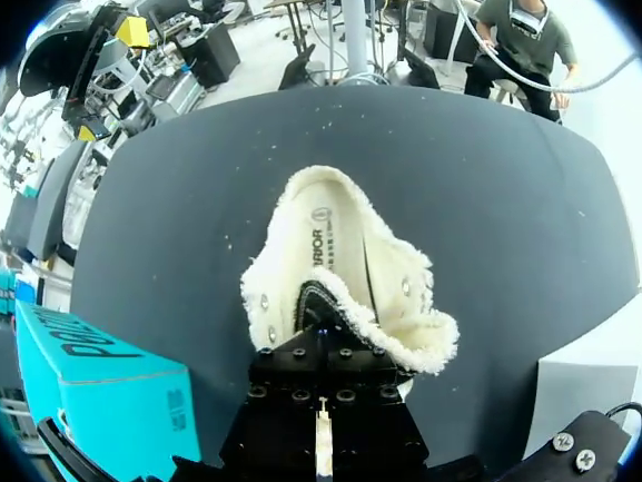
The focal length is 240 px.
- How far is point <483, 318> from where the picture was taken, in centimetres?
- 17.5 cm
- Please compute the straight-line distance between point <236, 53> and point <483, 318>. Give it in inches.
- 101.8 in
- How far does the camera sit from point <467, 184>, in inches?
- 8.7 in
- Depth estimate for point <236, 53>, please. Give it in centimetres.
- 163.8 cm
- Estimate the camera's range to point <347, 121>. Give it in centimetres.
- 27.1 cm
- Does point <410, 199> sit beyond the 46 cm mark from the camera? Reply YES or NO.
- NO
